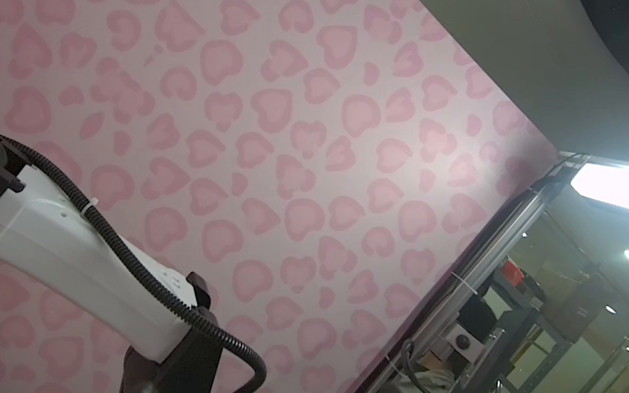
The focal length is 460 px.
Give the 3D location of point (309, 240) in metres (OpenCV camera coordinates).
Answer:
(-0.016, 0.069, 0.819)

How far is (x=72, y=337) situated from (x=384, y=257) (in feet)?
1.80

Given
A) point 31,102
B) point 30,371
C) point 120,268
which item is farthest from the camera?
point 30,371

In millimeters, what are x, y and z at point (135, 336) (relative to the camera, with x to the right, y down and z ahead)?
(-144, 103, 363)

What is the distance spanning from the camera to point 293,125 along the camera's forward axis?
2.563 ft

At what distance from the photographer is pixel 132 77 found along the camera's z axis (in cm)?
70.2

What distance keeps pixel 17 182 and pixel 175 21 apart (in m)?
0.48

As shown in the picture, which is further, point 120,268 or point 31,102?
point 31,102

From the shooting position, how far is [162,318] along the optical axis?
36.6cm

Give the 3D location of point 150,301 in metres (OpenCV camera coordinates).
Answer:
(-0.132, 0.077, 0.360)

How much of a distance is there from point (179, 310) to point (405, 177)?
1.848 ft

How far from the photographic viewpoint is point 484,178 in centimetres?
86.6

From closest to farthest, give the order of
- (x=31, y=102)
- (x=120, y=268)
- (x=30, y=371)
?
(x=120, y=268) < (x=31, y=102) < (x=30, y=371)

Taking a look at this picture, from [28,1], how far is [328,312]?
68.9 cm

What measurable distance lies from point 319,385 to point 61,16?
73.0 centimetres

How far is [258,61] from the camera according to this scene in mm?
748

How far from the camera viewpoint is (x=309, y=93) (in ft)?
2.55

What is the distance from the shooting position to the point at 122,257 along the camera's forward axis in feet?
1.10

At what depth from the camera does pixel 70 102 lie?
2.248 ft

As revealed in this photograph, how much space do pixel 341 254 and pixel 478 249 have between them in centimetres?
24.2

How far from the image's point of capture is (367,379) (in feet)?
2.84

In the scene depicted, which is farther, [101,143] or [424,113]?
[424,113]

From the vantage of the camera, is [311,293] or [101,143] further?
[311,293]
